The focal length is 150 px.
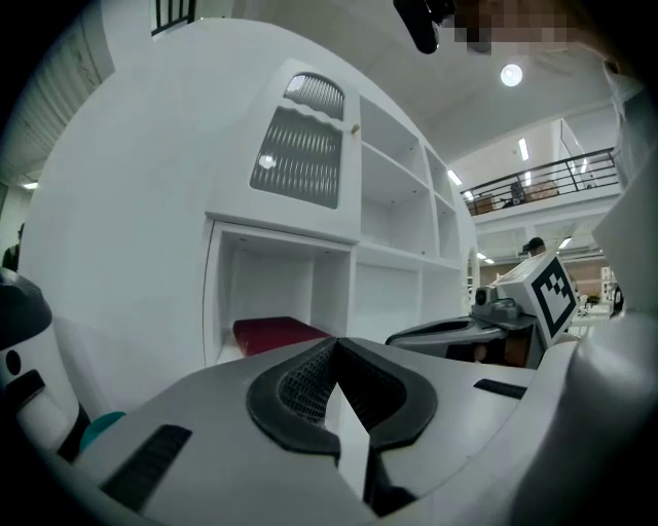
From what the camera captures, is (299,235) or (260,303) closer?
(299,235)

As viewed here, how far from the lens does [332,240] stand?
1.038 feet

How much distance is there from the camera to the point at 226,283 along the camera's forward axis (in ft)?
1.03

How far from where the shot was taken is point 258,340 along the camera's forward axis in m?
0.25

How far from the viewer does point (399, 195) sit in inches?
25.28

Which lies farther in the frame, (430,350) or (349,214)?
(349,214)

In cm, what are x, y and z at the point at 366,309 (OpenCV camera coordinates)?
(14.8, 20.6, 65.2)

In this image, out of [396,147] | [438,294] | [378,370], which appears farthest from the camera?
[438,294]

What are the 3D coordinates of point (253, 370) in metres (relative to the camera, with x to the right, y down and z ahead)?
(-0.038, 0.051, 0.060)

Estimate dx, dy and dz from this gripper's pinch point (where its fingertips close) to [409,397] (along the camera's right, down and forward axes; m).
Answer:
(0.020, -0.005, -0.068)

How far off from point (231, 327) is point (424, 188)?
85.5 centimetres

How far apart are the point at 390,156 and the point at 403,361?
968 mm

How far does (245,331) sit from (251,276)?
0.621 ft

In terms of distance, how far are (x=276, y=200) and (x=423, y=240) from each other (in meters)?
0.58

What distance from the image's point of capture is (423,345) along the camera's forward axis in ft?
0.36

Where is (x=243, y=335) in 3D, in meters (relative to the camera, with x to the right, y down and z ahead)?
(-0.176, 0.144, 0.265)

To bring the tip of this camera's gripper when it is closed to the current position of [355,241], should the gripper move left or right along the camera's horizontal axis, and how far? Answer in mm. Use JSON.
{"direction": "right", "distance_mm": 41}

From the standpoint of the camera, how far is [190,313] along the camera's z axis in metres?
0.18

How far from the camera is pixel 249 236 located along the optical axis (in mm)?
255

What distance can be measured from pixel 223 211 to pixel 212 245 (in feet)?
0.19

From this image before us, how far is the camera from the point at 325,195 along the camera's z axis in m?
0.30

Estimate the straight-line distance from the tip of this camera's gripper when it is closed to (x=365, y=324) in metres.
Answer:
0.59

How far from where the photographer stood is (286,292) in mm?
481

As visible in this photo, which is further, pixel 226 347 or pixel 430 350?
pixel 226 347

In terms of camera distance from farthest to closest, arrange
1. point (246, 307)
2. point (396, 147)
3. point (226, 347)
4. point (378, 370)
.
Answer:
point (396, 147) → point (246, 307) → point (226, 347) → point (378, 370)

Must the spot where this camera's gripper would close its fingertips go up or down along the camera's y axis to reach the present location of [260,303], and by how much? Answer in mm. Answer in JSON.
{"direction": "down", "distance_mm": 72}

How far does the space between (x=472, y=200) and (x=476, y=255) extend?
110.93 inches
